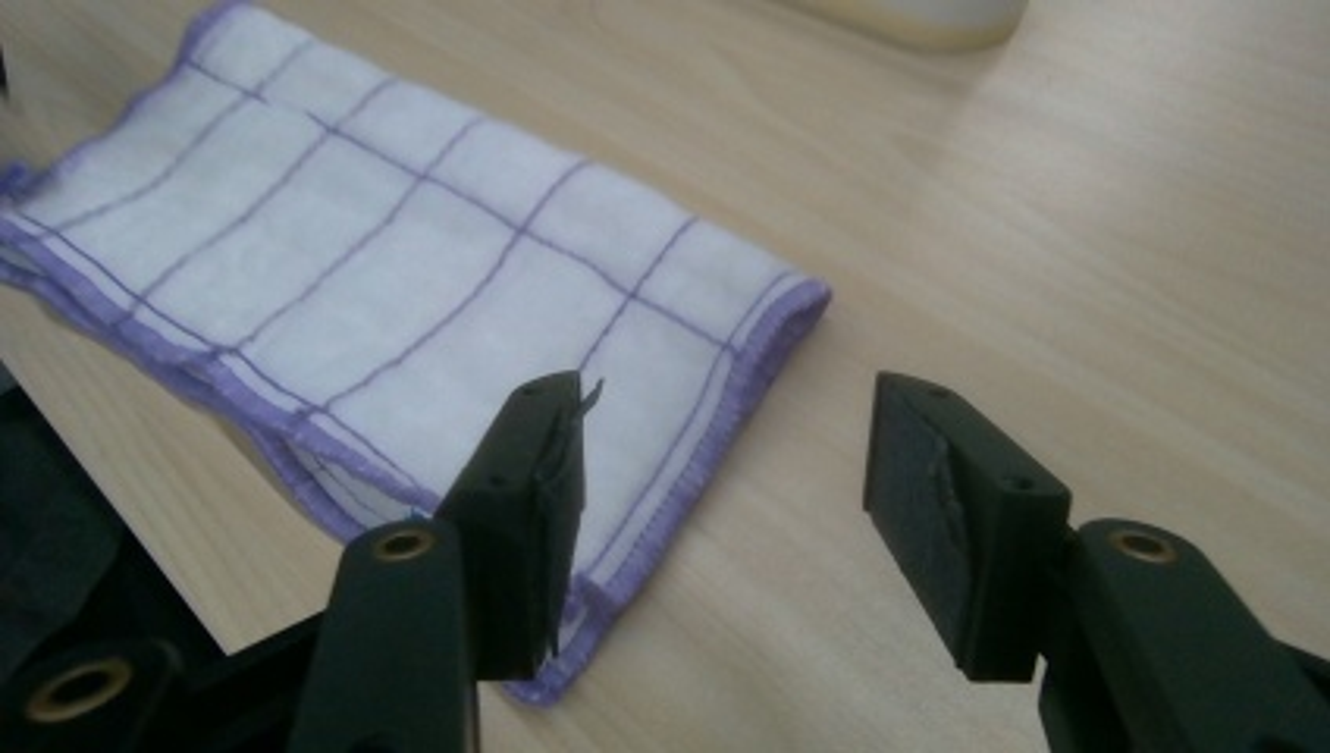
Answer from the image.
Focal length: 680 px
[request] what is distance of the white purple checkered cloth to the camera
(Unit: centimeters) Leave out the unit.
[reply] 22.9
